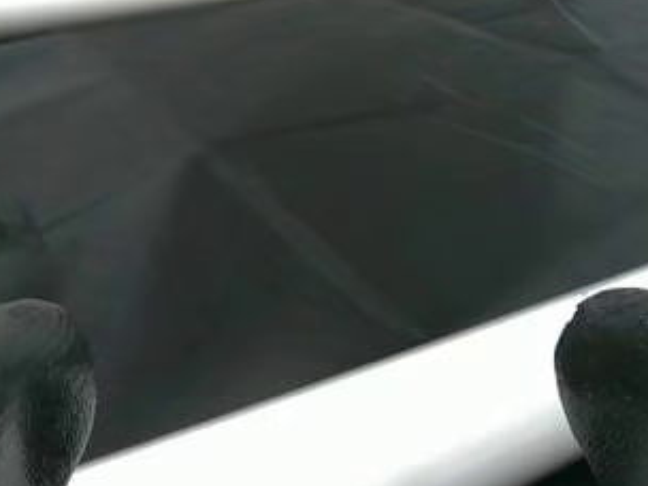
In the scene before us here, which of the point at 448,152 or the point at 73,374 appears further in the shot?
the point at 448,152

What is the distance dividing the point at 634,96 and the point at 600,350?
35.1 cm

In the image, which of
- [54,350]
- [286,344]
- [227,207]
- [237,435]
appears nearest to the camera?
[54,350]

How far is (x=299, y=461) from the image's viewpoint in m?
0.16

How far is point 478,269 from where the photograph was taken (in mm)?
265

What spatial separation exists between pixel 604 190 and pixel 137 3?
411mm

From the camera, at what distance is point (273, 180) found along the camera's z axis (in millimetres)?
332

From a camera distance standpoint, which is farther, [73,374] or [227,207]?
[227,207]

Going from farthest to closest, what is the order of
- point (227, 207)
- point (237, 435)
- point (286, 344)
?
point (227, 207), point (286, 344), point (237, 435)

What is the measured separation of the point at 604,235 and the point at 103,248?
161 millimetres

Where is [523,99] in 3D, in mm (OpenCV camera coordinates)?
(92, -67, 419)

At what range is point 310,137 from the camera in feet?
1.24

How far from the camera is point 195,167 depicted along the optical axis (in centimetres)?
34.7

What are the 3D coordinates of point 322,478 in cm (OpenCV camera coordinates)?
(0.0, 4.4, 15.9)

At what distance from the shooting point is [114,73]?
1.566 feet

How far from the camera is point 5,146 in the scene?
372mm

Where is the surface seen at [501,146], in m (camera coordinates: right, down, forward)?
(0.072, -0.039, 0.363)

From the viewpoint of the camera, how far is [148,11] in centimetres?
61.9

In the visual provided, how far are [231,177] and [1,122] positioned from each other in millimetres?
139

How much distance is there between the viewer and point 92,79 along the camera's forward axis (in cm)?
46.4

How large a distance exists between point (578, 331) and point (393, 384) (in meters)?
0.09

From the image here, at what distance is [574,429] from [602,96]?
344 millimetres

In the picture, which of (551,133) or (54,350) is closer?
(54,350)
